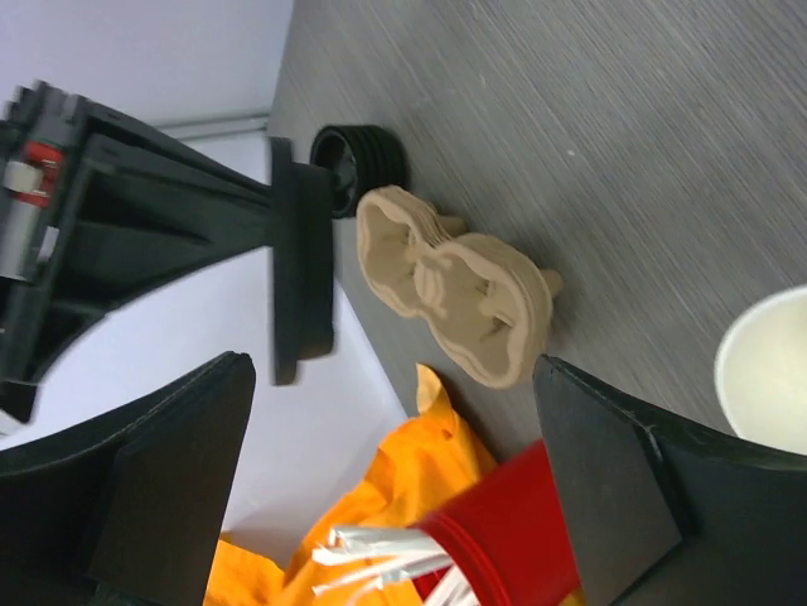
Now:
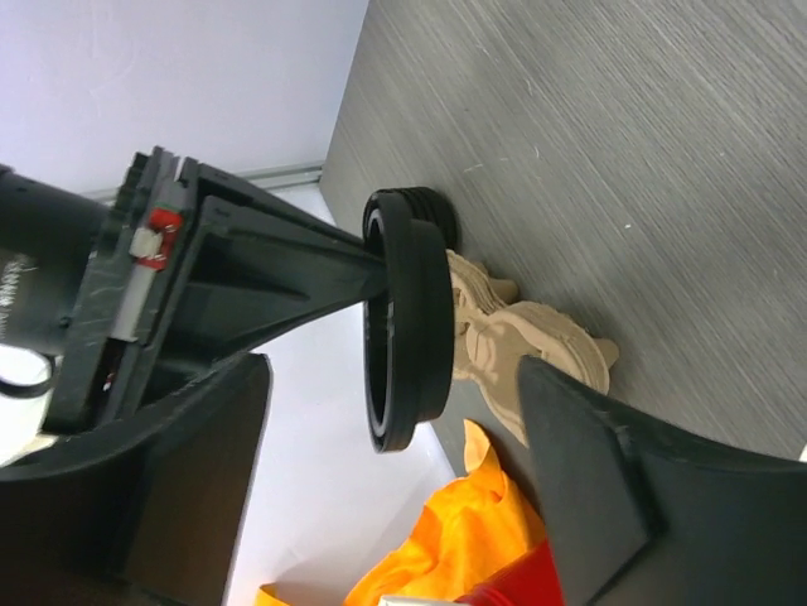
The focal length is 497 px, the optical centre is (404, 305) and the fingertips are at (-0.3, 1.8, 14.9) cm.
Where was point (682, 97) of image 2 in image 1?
[623, 14]
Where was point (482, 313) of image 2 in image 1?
[429, 247]
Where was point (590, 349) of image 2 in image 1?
[534, 275]
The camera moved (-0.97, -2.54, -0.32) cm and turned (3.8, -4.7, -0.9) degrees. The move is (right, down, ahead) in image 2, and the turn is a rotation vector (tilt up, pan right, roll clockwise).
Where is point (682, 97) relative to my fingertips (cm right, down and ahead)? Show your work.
In image 1: (623, 14)
Lens distortion: small
Corrected for the turn = (623, 14) rotated by (-3.8, 4.7, 0.9) degrees = (669, 50)
Shift in y = 50 - 97 = -47 px
Pixels from centre = 50 - 305 = -255 px
Depth = (focal length * move down - pixels from centre * move ahead) / shift = (497 * (-2.54) - (-255) * (-0.32)) / (-47) = (-1262.38 - 81.6) / (-47) = -1343.98 / (-47) = 28.6 cm
Right of the camera: about 16.3 cm
Down from the camera: about -12.1 cm
From the fingertips = (right, down, depth) - fingertips = (16.3, -12.1, 28.6) - (-0.3, 1.8, 14.9) = (16.6, -13.9, 13.7) cm
Between the fingers? no
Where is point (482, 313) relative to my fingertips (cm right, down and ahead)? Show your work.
In image 1: (429, 247)
Lens distortion: small
Corrected for the turn = (429, 247) rotated by (-3.8, 4.7, 0.9) degrees = (471, 281)
Shift in y = 281 - 313 = -32 px
Pixels from centre = 281 - 305 = -24 px
Depth = (focal length * move down - pixels from centre * move ahead) / shift = (497 * (-2.54) - (-24) * (-0.32)) / (-32) = (-1262.38 - 7.68) / (-32) = -1270.06 / (-32) = 39.7 cm
Right of the camera = (x - centre x) * depth / focal length = (482 - 404) * 39.7 / 497 = 6.2 cm
Down from the camera = (y - centre y) * depth / focal length = (313 - 305) * 39.7 / 497 = 0.6 cm
From the fingertips = (right, down, depth) - fingertips = (6.2, 0.6, 39.7) - (-0.3, 1.8, 14.9) = (6.5, -1.2, 24.8) cm
Between the fingers? no
